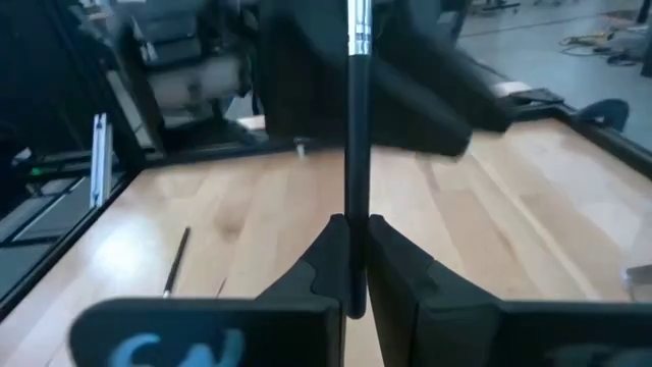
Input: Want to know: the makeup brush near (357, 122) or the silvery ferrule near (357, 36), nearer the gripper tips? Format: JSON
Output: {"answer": "makeup brush"}
